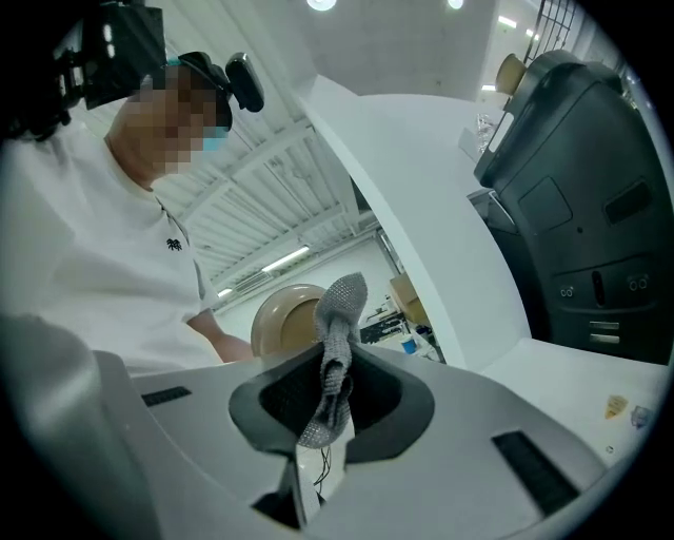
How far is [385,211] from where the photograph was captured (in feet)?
1.578

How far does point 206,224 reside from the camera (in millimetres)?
1905

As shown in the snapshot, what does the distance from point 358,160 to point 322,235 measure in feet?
9.857

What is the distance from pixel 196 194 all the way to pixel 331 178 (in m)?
1.766

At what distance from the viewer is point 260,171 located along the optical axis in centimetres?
159.9

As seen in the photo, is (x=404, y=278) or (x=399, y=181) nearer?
(x=399, y=181)

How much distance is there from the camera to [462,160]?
114.8cm

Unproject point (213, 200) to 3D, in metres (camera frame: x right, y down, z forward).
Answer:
(-1.431, -0.768, 1.523)

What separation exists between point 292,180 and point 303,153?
416 mm

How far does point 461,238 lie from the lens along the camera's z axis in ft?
1.192

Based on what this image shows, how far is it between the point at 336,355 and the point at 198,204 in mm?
2293

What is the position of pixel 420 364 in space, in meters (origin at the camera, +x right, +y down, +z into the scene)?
(0.043, 0.050, 0.068)

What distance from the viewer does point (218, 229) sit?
6.927ft

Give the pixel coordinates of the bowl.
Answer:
(279, 315)

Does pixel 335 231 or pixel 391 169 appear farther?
pixel 335 231

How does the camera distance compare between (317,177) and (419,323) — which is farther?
(317,177)

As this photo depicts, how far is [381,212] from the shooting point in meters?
0.537

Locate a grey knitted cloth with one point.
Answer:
(335,335)

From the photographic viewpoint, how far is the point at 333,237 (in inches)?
140.96
